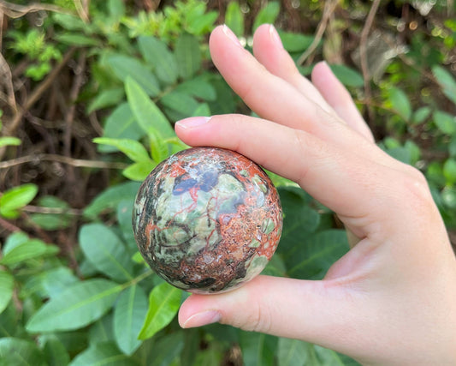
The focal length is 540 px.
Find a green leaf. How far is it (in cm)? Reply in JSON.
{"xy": [75, 306], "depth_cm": 23.8}
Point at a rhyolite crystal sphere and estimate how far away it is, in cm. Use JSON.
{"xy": [208, 219], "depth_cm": 19.3}
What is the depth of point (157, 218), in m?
0.198
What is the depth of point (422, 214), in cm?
21.0
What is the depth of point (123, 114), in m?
0.275
